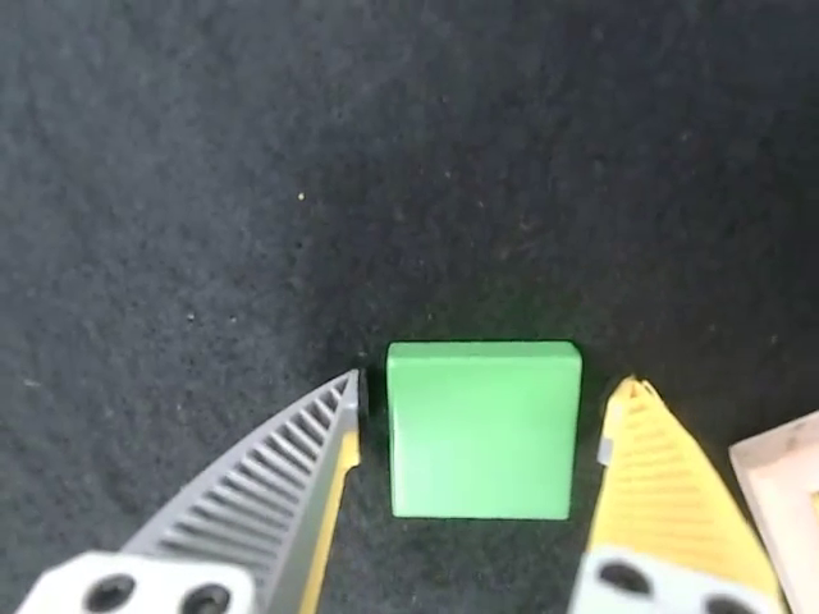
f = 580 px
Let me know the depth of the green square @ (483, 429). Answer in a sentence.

The green square @ (483, 429) sits about 115 mm away.

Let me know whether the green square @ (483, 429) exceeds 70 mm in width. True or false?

false

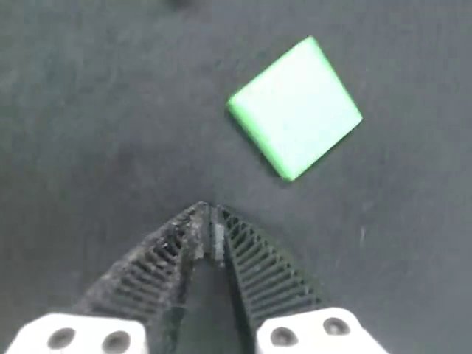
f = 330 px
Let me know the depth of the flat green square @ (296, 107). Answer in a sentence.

The flat green square @ (296, 107) sits about 124 mm away.

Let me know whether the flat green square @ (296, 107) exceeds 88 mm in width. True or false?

false

